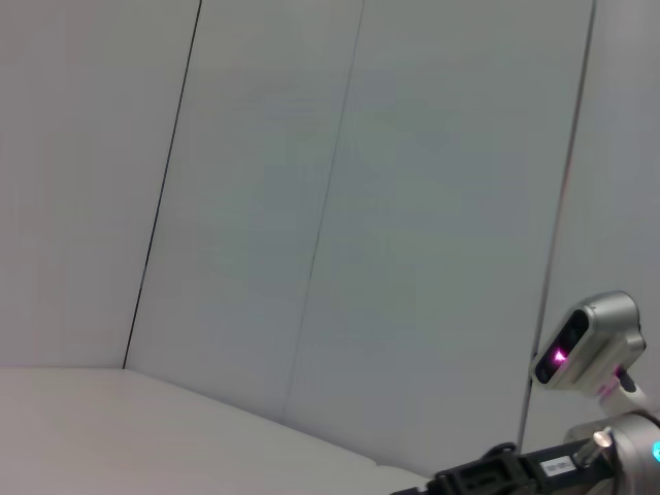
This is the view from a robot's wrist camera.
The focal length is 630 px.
* **pixel <242, 120> depth:** 119.9 centimetres.
* **proximity winner pixel <337, 212> vs pixel <92, 446>:** Pixel <92, 446>.
* **3D distance between pixel <337, 212> and pixel <94, 269>:** 46.9 centimetres.
